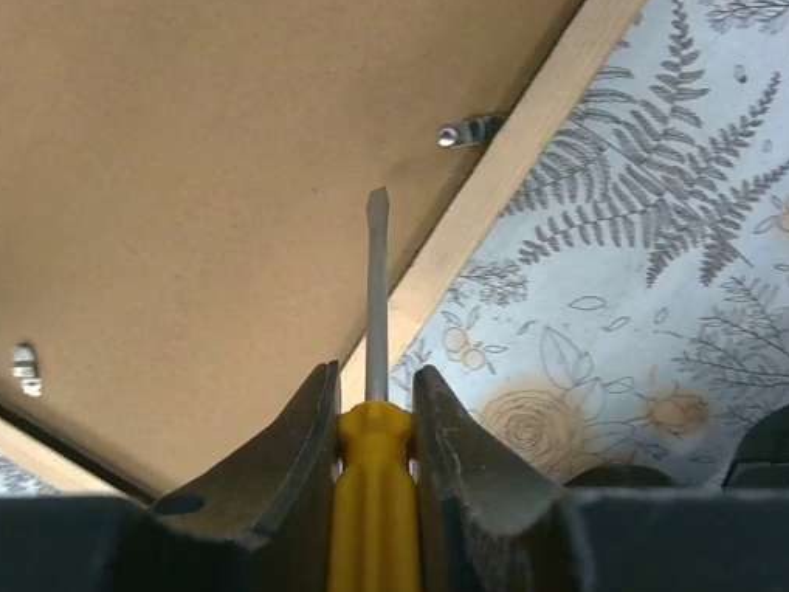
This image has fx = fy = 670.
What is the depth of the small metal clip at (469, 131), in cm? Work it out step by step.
Physical span ≈ 2.0 cm
Opposite edges: (438, 137), (499, 127)
Span in the image = √((499 - 438)² + (137 - 127)²) = 62 px
Distance = focal length · physical span / span in the image = 670 · 2.0 / 62 = 21.6 cm
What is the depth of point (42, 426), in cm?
27.3
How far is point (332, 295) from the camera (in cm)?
24.6
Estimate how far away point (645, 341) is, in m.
0.24
